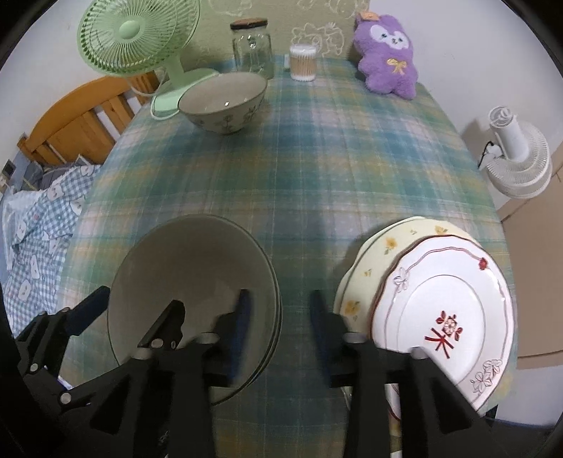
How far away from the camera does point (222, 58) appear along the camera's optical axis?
42.6 centimetres

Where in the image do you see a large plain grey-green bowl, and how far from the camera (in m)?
(195, 267), 0.144 m

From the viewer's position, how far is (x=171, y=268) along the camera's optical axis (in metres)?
0.140

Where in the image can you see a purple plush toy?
(385, 50)

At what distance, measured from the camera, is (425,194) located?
244mm

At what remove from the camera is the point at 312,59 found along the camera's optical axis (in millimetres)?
331

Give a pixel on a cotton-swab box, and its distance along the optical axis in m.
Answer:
(302, 63), 0.337 m

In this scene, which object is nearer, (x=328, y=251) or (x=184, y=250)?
(x=184, y=250)

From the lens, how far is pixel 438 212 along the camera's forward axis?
0.761ft

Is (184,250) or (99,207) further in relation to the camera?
(99,207)

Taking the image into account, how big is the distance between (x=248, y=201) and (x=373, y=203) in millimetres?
145

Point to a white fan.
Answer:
[515, 157]

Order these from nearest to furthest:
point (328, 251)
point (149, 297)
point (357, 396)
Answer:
point (357, 396)
point (149, 297)
point (328, 251)

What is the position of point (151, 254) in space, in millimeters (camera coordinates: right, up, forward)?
(-91, -17, 133)

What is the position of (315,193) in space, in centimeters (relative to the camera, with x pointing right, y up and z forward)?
(3.9, 4.1, 24.8)

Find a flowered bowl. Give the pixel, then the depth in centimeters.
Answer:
(224, 104), 29.4 centimeters

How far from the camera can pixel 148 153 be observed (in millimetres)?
301

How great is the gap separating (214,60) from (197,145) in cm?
34.6

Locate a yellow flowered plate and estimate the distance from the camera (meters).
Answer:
[380,253], 0.169 meters

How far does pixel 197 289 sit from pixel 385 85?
47.0 centimetres

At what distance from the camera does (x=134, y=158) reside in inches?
11.84

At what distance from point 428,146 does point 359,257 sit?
0.878 feet

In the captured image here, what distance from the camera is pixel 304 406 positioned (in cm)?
15.1
